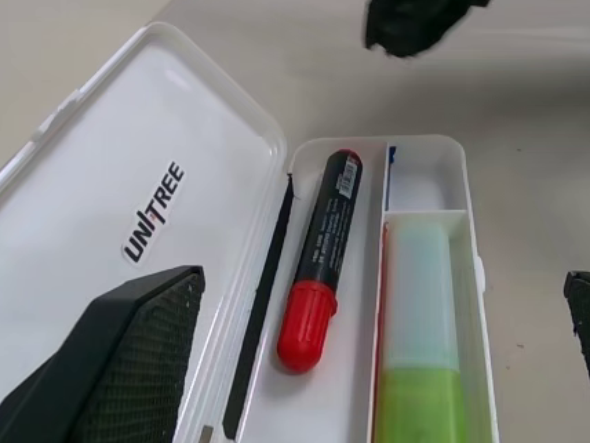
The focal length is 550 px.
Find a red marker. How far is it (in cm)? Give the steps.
Location: (319, 254)
Endpoints: (301, 257), (341, 266)
Span in pixels = sqrt((341 - 301)**2 + (266 - 257)**2) = 41 px
Physical span ~ 1.7 cm
Distance from the camera = focal length * physical span / span in pixels = 550 * 1.7 / 41 = 22.8 cm
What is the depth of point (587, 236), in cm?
24.4
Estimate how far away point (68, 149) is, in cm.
18.6
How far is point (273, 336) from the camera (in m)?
0.22
